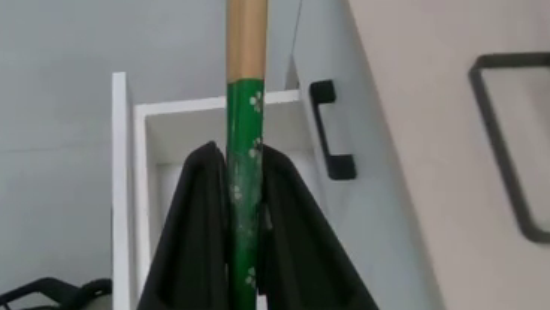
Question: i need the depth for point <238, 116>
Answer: 0.111 m

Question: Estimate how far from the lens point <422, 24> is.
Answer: 0.351 m

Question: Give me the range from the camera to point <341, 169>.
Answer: 0.430 m

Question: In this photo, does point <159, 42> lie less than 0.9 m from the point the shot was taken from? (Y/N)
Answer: N

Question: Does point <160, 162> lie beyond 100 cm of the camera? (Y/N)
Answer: N

